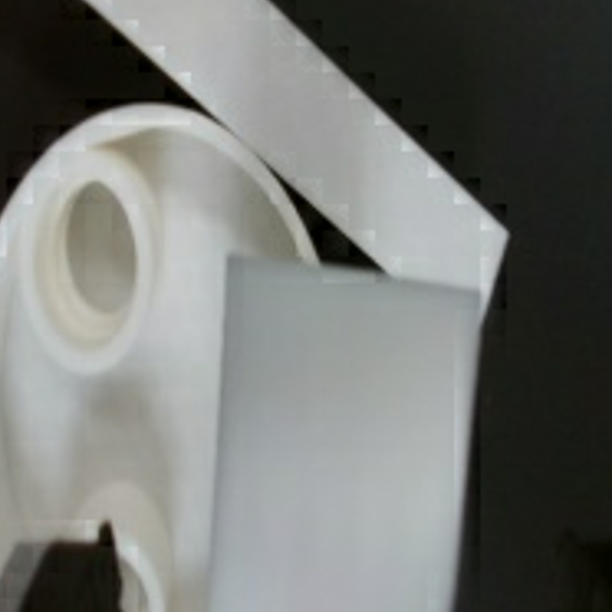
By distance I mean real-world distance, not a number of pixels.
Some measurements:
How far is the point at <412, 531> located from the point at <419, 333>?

Just about 1.6 centimeters.

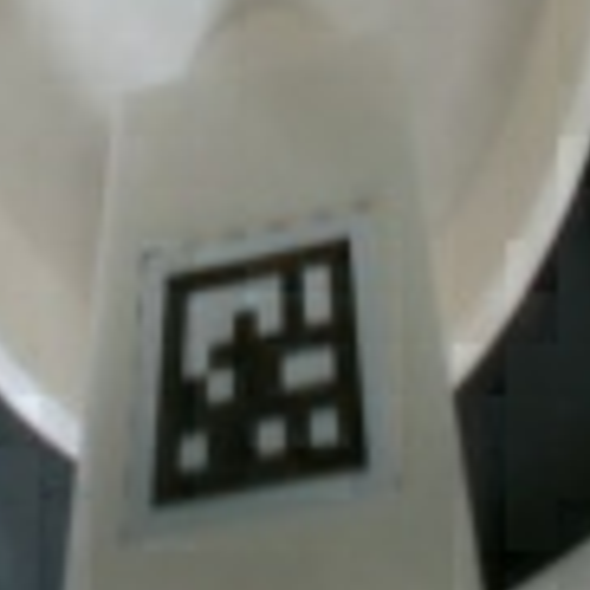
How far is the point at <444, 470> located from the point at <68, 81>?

Just about 7.8 centimeters.

